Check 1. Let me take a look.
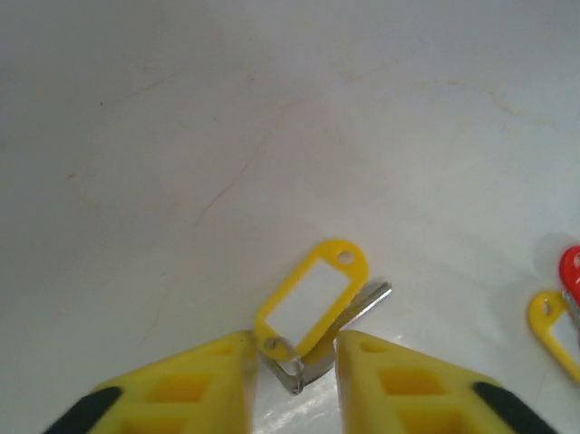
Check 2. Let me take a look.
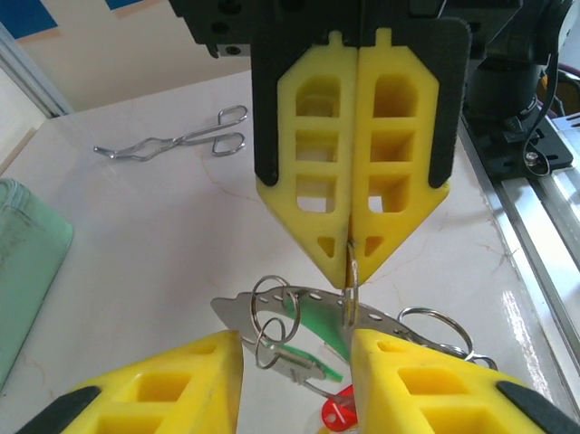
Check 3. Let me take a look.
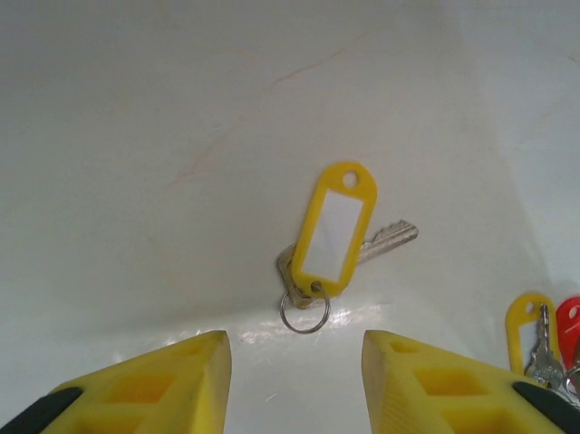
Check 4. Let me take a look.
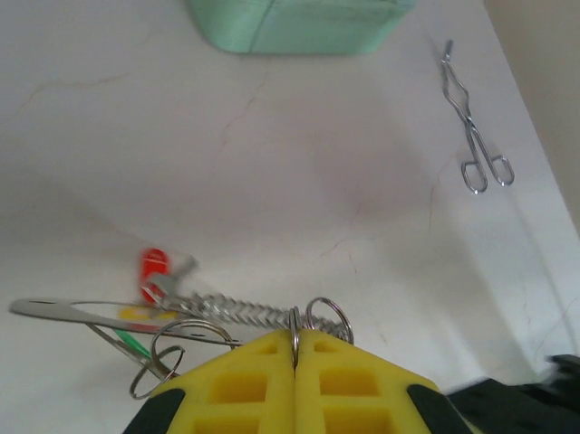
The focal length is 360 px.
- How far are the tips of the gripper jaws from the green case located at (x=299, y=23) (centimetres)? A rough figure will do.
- approx. 36 cm
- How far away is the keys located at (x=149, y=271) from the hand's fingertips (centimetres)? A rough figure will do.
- approx. 23 cm
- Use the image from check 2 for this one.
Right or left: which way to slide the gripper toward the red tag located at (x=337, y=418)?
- right
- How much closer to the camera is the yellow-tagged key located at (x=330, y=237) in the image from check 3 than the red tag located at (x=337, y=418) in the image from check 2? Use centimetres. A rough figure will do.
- 11 cm
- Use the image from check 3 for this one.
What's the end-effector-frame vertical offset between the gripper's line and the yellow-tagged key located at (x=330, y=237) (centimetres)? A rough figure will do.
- 1 cm up
